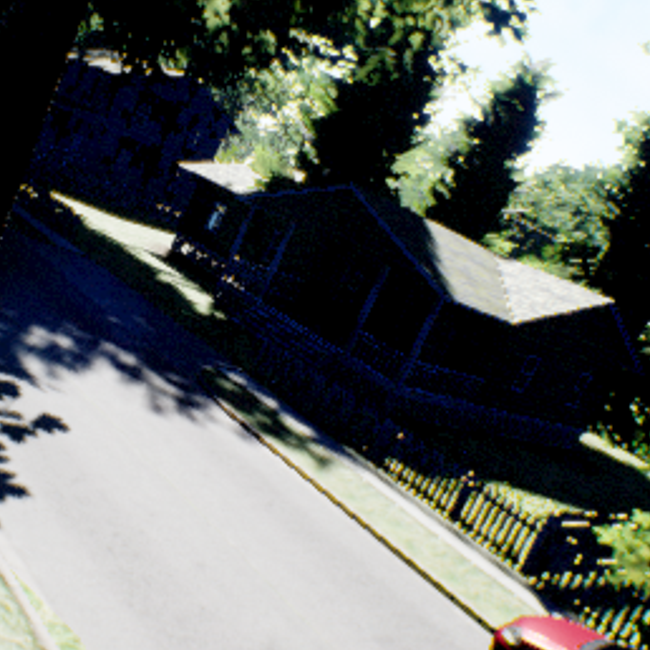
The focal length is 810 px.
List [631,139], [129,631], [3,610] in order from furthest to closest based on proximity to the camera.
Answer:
[631,139]
[129,631]
[3,610]

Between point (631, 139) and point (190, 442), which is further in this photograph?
point (631, 139)

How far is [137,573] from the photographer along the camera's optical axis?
35.6ft

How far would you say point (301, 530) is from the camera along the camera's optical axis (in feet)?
49.5

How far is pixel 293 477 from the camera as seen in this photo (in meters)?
17.7

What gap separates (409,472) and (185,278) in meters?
18.9

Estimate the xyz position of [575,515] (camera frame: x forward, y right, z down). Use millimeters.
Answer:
(19386, 5287, 4113)

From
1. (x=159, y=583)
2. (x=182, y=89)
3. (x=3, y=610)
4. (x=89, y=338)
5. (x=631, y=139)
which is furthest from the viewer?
(x=182, y=89)

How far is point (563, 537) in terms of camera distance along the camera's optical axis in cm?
1944

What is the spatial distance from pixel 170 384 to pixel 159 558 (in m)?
8.49

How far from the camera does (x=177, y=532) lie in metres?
12.5

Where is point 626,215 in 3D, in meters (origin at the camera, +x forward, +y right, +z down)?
(41.02, 13.74, -5.35)

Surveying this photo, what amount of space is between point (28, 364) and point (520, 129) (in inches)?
1475

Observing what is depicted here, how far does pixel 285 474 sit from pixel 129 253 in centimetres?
2136

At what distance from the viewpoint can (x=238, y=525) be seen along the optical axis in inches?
548

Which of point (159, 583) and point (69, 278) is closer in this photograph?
point (159, 583)

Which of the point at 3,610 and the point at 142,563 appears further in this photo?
the point at 142,563

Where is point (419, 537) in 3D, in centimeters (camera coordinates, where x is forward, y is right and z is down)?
(1755, 177, 433)

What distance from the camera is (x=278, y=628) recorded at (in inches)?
449

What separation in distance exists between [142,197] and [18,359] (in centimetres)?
3786

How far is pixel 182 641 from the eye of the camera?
32.6 feet

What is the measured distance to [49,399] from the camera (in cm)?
1500

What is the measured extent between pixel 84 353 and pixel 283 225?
21723 millimetres
